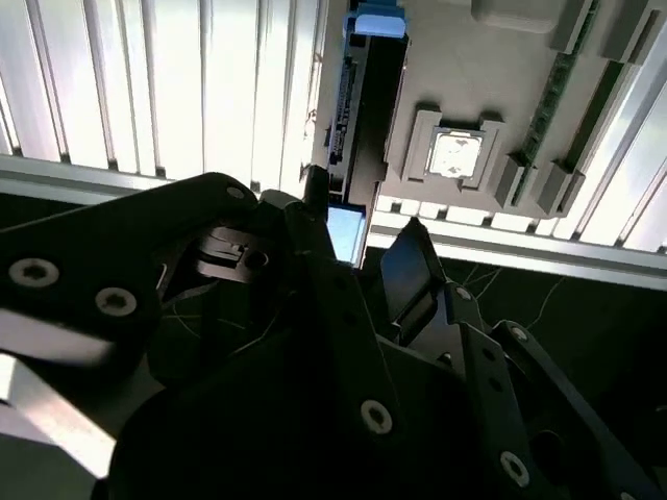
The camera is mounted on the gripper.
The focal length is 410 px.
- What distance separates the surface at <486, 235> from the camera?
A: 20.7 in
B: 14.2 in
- B
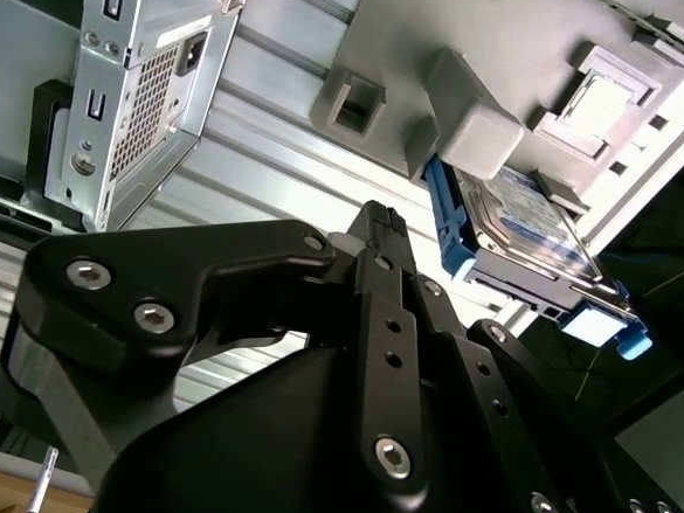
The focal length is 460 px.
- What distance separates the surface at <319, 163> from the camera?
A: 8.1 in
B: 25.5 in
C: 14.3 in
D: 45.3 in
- C
